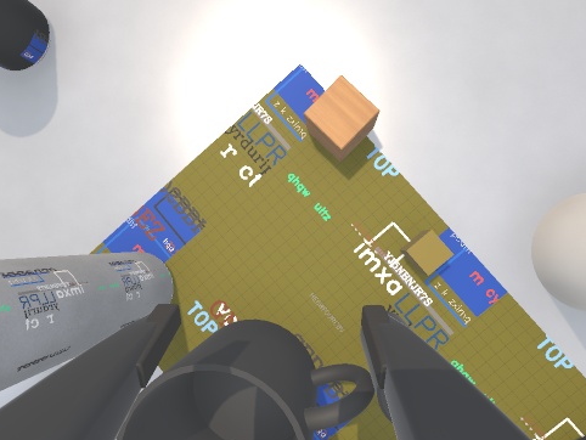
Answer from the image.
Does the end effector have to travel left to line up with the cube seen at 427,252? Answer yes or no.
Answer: no
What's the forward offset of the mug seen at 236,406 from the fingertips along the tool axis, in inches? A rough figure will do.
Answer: 3 in
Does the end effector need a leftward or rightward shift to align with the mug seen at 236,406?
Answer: left
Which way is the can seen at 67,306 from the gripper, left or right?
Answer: left
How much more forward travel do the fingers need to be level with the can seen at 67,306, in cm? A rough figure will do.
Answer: 2 cm
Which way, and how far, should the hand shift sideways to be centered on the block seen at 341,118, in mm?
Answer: right by 36 mm
